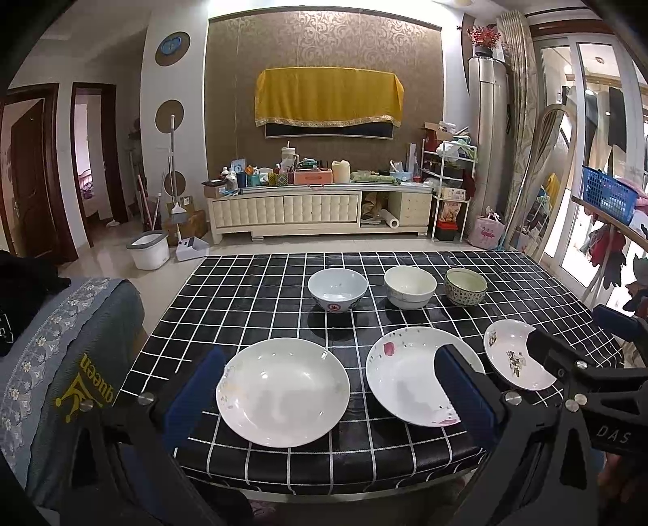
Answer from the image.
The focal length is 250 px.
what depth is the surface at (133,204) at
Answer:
about 260.6 cm
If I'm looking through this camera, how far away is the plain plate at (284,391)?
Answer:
about 31.9 cm
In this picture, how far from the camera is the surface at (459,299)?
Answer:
about 46.8 cm
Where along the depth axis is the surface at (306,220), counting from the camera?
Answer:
about 181.8 cm
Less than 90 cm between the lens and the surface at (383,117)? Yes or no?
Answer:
no
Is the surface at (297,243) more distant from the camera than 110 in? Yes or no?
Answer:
no
